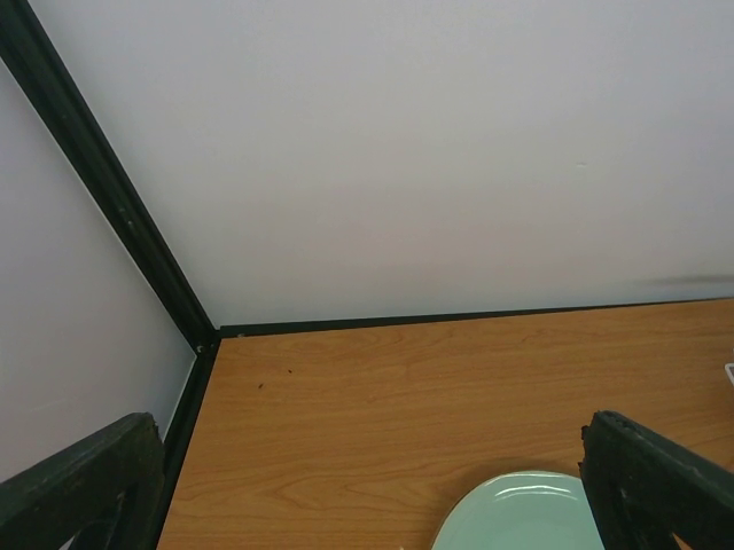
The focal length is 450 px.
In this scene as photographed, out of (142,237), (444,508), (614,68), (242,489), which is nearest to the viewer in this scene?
(614,68)

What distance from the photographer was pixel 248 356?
1.834 feet

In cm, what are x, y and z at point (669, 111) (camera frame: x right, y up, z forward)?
(26.5, 14.3, 38.4)

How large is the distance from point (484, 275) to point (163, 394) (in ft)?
1.368

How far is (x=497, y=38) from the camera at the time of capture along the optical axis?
13.83 inches

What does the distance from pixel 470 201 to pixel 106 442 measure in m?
0.428

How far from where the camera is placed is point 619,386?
458mm

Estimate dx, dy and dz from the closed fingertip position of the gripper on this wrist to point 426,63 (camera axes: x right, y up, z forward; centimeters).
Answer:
(5.0, 21.0, 27.3)

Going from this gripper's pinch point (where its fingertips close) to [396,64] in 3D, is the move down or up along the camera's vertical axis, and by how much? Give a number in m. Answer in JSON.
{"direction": "up", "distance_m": 0.210}

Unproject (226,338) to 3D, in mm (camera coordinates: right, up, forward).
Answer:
(-180, -82, 590)

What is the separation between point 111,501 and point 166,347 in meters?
0.530

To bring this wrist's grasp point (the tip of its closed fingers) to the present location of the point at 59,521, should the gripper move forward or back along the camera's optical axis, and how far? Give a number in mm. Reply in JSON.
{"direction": "back", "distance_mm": 30}

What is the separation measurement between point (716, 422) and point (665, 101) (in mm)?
299

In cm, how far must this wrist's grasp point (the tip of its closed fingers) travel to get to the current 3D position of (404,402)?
40.3

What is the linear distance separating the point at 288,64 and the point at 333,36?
4.5 cm

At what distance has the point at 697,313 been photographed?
1.670 feet

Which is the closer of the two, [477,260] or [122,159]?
[122,159]

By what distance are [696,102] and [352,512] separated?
0.469m

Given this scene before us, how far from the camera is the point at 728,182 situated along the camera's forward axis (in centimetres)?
42.9

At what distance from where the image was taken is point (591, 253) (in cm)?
50.1

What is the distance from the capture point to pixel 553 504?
1.238 ft

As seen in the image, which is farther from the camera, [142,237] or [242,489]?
[142,237]

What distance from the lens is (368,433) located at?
1.517ft

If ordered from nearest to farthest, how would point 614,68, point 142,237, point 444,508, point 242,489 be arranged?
point 614,68 < point 444,508 < point 242,489 < point 142,237

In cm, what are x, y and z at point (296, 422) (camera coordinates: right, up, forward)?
(-7.2, -15.7, 48.3)

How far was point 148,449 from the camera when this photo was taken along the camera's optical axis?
9.0 centimetres

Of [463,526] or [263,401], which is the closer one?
[463,526]
